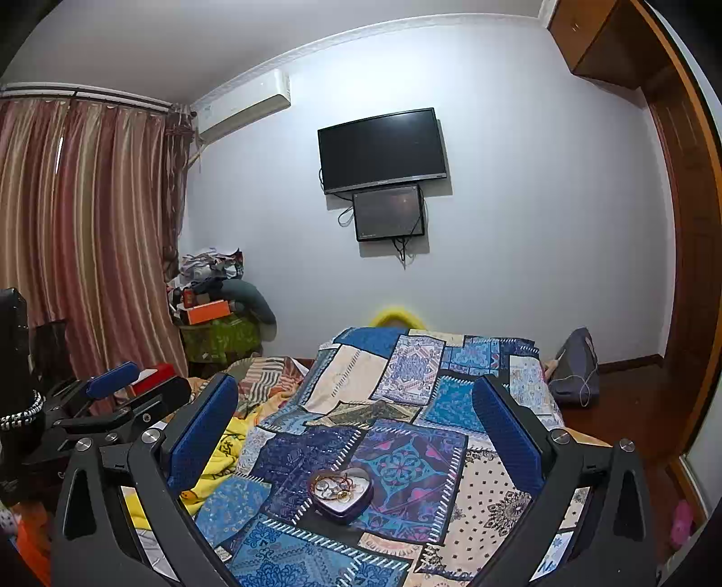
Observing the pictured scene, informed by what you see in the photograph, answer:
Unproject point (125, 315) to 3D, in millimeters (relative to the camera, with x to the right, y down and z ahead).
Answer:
(-1551, 116, 1446)

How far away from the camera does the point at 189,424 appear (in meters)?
0.077

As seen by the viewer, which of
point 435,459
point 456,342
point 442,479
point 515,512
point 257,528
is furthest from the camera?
point 456,342

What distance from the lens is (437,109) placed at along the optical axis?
4.363ft

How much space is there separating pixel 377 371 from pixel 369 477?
49.8 centimetres

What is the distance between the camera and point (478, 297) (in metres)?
1.511

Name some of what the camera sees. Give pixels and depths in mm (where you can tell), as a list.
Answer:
- striped curtains [85,234]
- yellow blanket [224,451]: 568 mm

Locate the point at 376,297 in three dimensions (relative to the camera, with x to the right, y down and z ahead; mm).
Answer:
(150, -7, 1720)

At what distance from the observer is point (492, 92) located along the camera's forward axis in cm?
118.2

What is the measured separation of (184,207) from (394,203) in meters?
1.852

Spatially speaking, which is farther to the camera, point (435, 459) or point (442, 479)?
point (435, 459)

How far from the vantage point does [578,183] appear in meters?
1.136

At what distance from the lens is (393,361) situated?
0.897 metres

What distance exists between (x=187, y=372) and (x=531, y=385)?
81.05 inches

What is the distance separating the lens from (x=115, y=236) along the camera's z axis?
1393 millimetres

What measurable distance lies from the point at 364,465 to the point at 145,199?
227.1cm

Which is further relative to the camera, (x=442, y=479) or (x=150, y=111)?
(x=150, y=111)

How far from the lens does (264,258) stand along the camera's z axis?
1.921 metres
